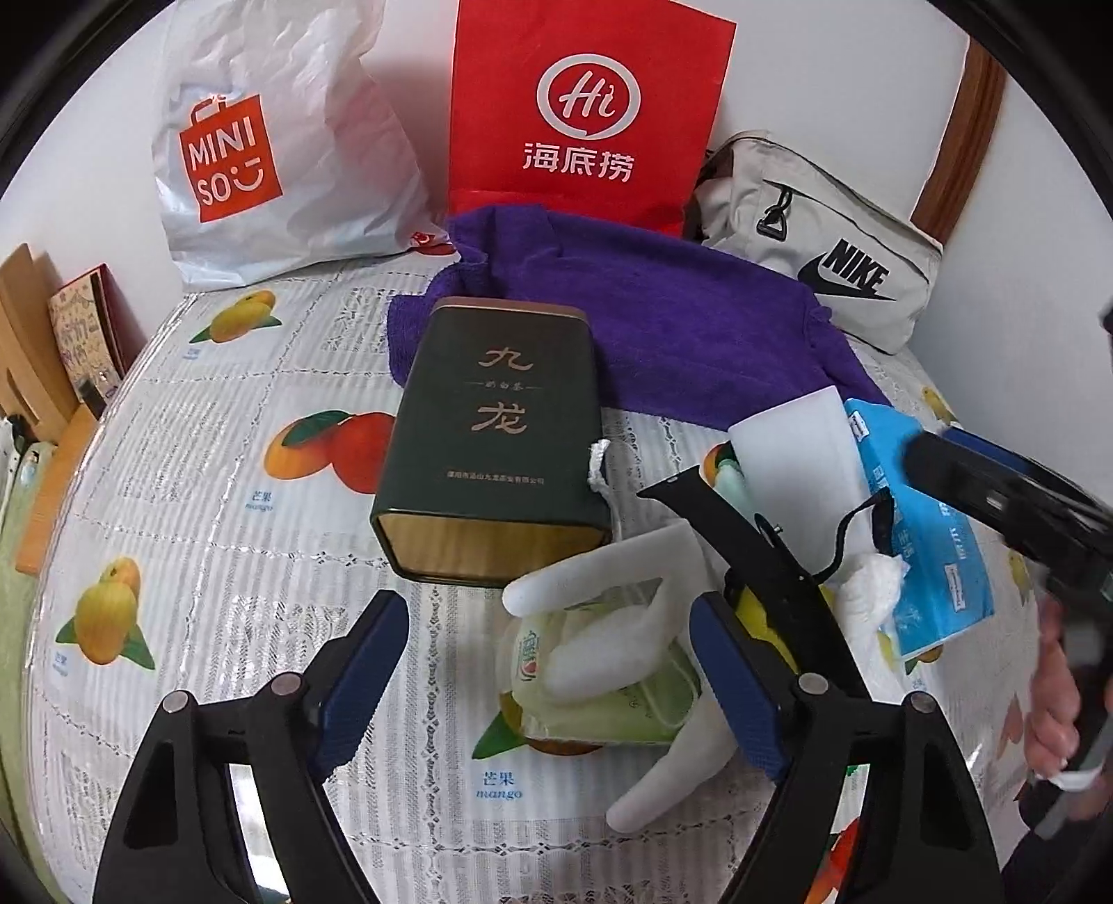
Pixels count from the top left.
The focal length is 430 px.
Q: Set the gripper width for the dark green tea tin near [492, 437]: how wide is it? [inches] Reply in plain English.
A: To grasp the dark green tea tin near [492, 437], the gripper must open about 2.7 in.
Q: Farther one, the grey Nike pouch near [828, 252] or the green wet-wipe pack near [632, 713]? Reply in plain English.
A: Comparing the green wet-wipe pack near [632, 713] and the grey Nike pouch near [828, 252], the more distant object is the grey Nike pouch.
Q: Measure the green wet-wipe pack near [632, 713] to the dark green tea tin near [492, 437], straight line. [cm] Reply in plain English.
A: In the real scene, the green wet-wipe pack near [632, 713] and the dark green tea tin near [492, 437] are separated by 10.9 cm, point to point.
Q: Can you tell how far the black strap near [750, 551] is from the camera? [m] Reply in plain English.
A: The distance from the camera to the black strap near [750, 551] is 0.134 m.
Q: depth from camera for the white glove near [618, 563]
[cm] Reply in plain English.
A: Seen from the camera, the white glove near [618, 563] lies at a depth of 13.1 cm.
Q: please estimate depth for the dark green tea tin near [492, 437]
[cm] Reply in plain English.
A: Relative to the camera, the dark green tea tin near [492, 437] sits at a depth of 14.4 cm.
